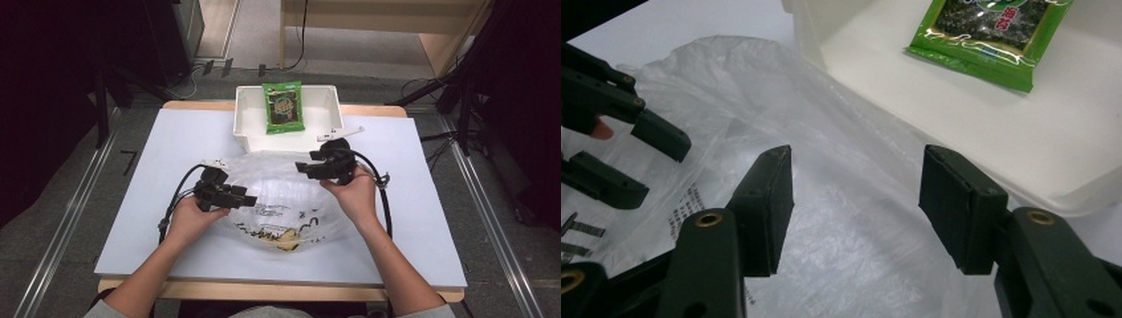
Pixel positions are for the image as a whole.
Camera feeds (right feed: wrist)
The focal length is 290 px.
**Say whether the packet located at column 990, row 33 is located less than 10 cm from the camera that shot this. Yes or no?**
No

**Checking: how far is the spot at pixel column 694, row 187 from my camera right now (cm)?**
It's 23.3 cm away.

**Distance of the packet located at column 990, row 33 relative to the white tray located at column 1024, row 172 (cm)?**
It comes to 12.6 cm.

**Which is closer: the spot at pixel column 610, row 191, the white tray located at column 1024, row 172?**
The spot at pixel column 610, row 191, by the look of it.

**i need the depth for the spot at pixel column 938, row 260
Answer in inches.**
Its depth is about 7.1 in.

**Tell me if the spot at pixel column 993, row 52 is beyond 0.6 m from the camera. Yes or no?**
No

